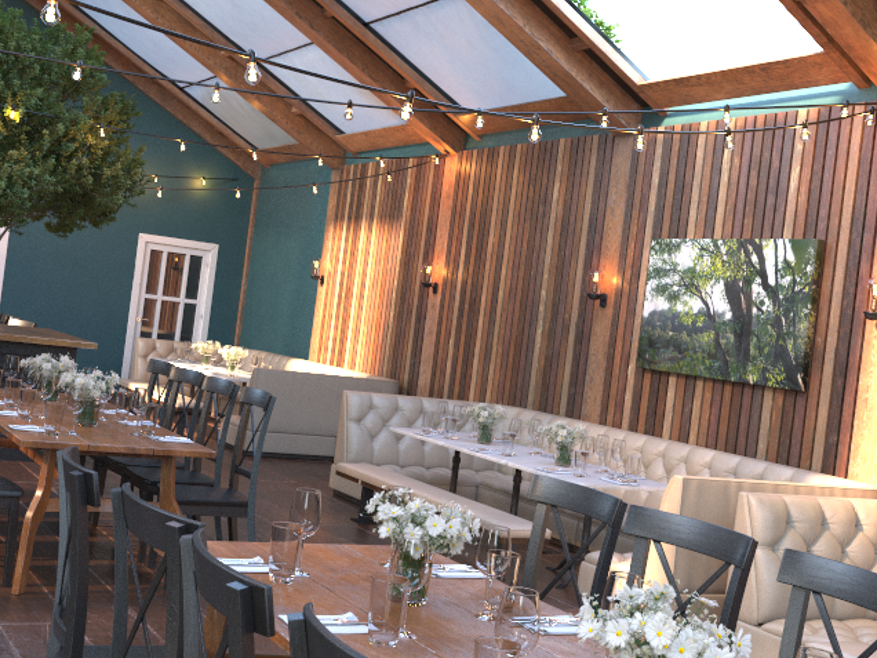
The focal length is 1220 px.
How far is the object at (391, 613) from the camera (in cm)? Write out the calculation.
Edges: (391, 573), (382, 645)
True size ≈ 17.2 cm
Size in pixels = √((391 − 382)² + (645 − 573)²) = 73 px
Distance from the camera = focal length × true size / size in pixels = 1220 × 17.2 / 73 = 287.5 cm
